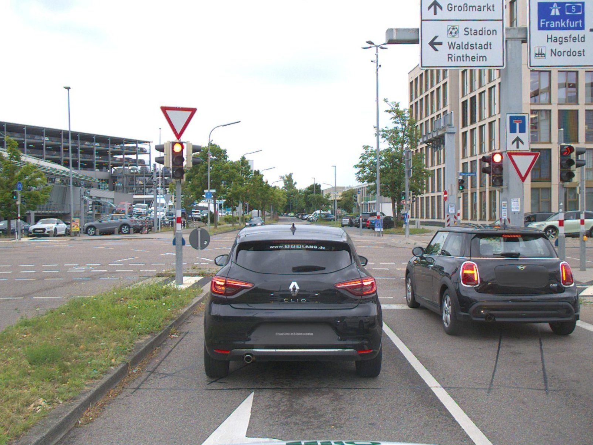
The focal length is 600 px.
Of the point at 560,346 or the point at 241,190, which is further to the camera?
the point at 241,190

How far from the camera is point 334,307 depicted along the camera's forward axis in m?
5.33

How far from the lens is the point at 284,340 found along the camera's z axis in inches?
209

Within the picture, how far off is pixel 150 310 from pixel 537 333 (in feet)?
17.9

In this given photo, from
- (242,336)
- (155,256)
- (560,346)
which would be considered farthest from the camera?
(155,256)

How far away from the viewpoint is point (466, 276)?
770 cm

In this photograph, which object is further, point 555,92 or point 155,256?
point 555,92

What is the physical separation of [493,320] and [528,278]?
68 cm

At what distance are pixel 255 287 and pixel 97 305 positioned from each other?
451 centimetres

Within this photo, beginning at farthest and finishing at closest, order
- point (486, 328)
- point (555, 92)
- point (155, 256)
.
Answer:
point (555, 92) → point (155, 256) → point (486, 328)

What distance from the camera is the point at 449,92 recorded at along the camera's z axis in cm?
7678

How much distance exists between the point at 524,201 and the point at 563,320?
5207 cm

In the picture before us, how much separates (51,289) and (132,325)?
657 cm

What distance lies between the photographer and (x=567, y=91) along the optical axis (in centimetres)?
5675

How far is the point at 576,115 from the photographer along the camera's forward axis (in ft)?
187

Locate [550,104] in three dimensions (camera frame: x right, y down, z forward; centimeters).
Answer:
(2405, -1061, 5643)

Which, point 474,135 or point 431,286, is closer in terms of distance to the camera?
point 431,286

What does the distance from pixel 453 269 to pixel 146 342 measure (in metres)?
3.96

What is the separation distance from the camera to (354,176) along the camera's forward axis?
5883cm

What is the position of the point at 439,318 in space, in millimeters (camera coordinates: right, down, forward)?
(2205, 1419, 9249)

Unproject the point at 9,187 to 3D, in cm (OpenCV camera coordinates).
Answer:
(-2048, -236, 4284)

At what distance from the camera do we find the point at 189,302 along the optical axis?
9849 millimetres

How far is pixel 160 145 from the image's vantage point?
44.5 ft
